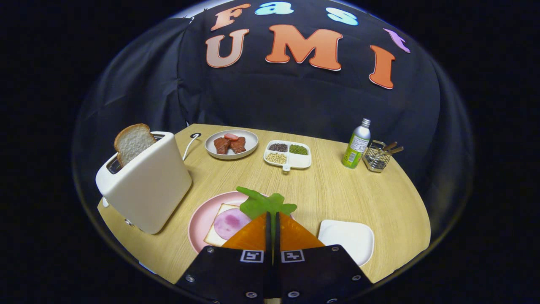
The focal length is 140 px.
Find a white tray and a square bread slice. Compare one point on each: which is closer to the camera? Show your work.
White tray: at (298, 161), depth: about 43.5 cm
Square bread slice: at (212, 239), depth: about 17.8 cm
Compare the depths: 17.8 < 43.5
Closer to the camera: square bread slice
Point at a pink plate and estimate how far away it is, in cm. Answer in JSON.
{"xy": [203, 216], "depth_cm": 22.4}
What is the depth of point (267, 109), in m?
0.701
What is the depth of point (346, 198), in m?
0.321
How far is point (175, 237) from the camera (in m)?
0.179
